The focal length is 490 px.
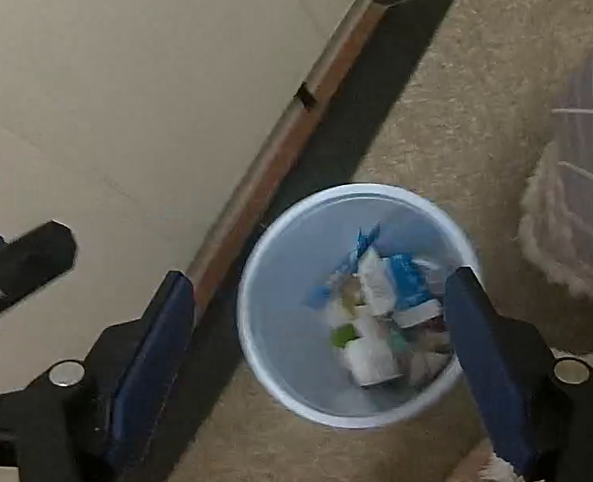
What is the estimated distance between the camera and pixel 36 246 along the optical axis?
0.481 feet

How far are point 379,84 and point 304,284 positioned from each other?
40.2 cm

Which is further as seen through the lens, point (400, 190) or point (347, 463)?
point (347, 463)

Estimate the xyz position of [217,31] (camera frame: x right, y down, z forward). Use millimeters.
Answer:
(-106, -270, 585)

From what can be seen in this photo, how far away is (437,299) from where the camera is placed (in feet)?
2.048

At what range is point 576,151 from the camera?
26.9 cm

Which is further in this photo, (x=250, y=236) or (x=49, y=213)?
(x=250, y=236)

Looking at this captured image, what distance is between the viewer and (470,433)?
2.055 ft

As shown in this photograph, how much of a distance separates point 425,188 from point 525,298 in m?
0.233

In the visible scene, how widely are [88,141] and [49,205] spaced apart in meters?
0.090

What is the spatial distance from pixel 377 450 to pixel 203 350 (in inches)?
13.40

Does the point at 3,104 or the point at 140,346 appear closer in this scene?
the point at 140,346

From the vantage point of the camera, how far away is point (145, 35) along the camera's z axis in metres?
0.506

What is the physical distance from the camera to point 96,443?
68 mm

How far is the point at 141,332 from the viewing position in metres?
0.094

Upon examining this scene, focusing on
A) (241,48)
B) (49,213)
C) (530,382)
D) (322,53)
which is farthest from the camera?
(322,53)

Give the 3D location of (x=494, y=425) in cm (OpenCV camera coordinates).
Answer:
(3.5, 3.5, 7.9)

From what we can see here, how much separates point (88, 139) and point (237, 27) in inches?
10.07

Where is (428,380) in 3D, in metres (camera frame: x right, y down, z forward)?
(0.167, 0.187, 0.601)

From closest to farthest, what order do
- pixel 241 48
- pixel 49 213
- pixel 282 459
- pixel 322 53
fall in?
pixel 49 213
pixel 241 48
pixel 282 459
pixel 322 53

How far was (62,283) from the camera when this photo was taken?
1.931 ft

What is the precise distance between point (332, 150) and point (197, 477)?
62.5 cm

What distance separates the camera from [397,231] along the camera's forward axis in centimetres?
59.6
